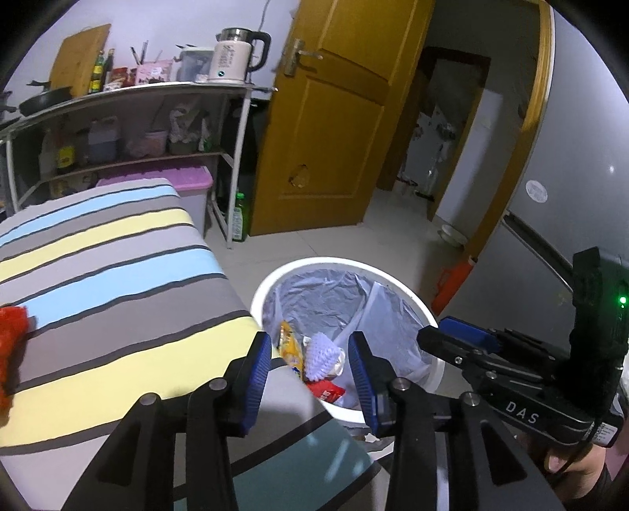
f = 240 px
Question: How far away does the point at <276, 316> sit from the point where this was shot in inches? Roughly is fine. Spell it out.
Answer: Thirteen inches

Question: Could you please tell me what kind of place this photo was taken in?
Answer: A room inside a home

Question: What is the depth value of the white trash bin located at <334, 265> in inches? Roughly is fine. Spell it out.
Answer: Fourteen inches

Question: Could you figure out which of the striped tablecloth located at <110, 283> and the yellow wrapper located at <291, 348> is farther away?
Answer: The yellow wrapper

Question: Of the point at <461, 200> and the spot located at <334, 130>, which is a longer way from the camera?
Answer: The point at <461, 200>

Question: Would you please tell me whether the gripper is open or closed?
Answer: The gripper is open, with a clear gap between its jaws.

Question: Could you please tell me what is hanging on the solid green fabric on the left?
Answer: The fabric on the left isn't solid green; it has stripes in grey, yellow, blue and other colours.

